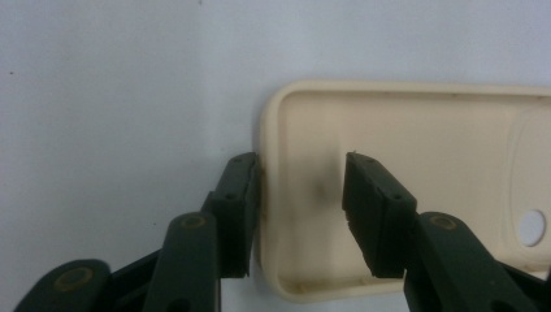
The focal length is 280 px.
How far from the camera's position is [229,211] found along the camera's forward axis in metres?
0.07

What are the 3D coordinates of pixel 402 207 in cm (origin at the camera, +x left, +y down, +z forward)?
(-3.0, 1.2, 6.6)

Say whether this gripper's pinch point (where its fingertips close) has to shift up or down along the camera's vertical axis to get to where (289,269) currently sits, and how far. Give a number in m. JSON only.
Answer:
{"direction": "down", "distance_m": 0.040}

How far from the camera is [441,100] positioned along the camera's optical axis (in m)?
0.12

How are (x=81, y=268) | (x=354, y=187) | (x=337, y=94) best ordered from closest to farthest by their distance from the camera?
(x=81, y=268)
(x=354, y=187)
(x=337, y=94)

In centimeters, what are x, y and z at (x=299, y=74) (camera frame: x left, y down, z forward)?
(-1.0, -3.2, 11.2)

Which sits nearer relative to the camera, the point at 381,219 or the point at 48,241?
the point at 381,219

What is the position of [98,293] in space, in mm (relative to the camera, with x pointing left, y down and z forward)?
(32, 25, 50)

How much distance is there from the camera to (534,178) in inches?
5.34

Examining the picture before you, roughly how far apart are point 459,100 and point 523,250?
8.2cm

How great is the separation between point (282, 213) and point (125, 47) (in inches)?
3.35

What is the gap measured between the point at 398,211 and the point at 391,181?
1.1 cm

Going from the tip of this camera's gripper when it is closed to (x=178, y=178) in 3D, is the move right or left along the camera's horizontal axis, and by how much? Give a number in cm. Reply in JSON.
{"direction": "left", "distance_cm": 4.5}

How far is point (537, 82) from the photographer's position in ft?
0.43

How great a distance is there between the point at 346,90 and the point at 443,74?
0.05 metres

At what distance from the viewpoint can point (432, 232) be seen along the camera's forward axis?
6.1 cm

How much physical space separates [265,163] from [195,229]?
0.169 feet

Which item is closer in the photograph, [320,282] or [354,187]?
[354,187]

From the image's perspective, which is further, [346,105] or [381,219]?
[346,105]

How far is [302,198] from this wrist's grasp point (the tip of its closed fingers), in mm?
11

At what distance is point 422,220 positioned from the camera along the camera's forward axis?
65 millimetres

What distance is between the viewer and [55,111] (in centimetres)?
9.7

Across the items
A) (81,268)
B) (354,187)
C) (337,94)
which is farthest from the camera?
(337,94)

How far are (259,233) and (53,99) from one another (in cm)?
8.7

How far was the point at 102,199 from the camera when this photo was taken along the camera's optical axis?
0.10m

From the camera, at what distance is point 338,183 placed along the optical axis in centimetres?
11.8

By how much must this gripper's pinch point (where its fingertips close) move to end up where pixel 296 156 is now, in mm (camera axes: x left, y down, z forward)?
(0, -6, 1)
